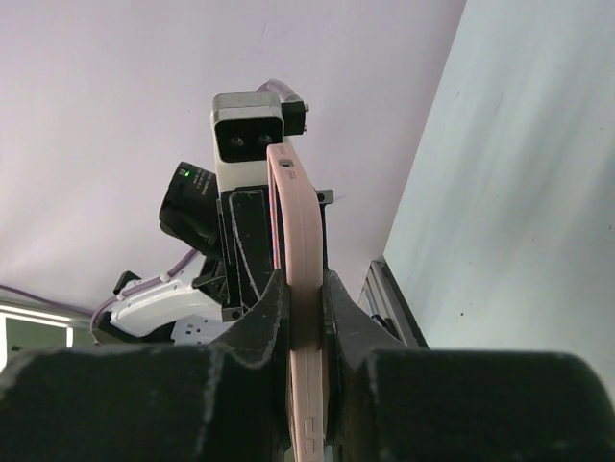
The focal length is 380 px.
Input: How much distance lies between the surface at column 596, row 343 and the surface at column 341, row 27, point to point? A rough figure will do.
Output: Approx. 638 millimeters.
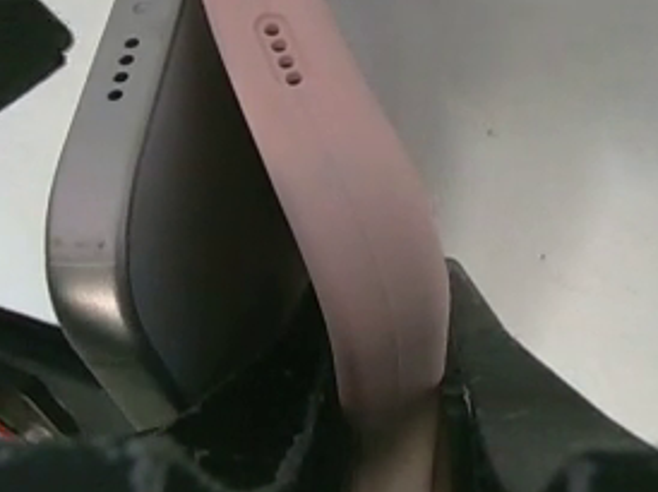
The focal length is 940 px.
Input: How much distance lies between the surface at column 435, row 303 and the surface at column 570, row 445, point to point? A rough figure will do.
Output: Approx. 18 millimeters.
